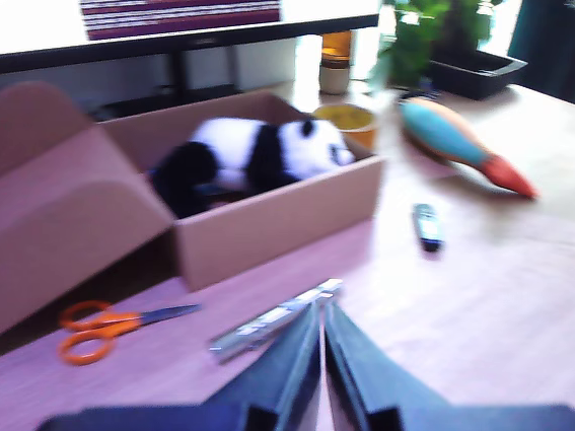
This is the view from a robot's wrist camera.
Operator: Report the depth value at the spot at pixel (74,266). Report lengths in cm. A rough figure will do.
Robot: 31 centimetres.
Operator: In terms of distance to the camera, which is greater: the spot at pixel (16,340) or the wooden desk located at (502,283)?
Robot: That's the wooden desk located at (502,283).
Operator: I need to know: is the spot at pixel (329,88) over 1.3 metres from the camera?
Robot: nope
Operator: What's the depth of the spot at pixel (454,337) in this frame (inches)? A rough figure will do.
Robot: Somewhere near 13 inches.
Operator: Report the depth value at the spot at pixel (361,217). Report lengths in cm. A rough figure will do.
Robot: The depth is 44 centimetres.
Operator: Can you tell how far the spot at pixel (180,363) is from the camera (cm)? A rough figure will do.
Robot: Roughly 31 centimetres from the viewpoint.
